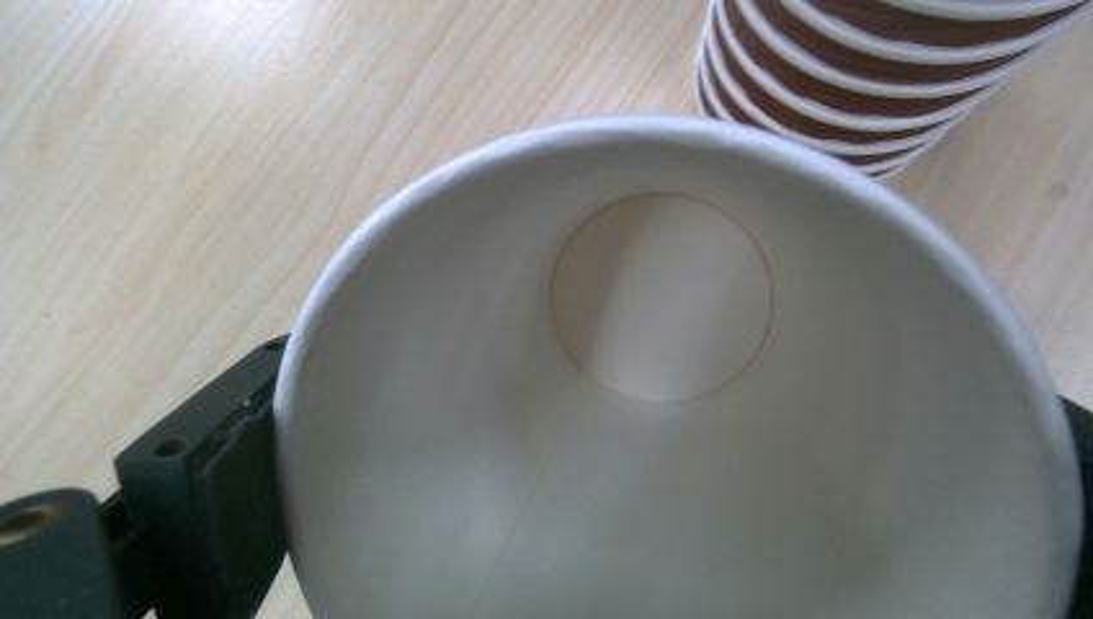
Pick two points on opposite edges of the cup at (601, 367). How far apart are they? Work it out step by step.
Real size: about 8.6 cm
Edge pixels: (282, 367), (1042, 367)
Size in pixels = 1042 - 282 = 760 px
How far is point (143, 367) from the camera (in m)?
0.197
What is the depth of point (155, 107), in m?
0.220
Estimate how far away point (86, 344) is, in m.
0.200
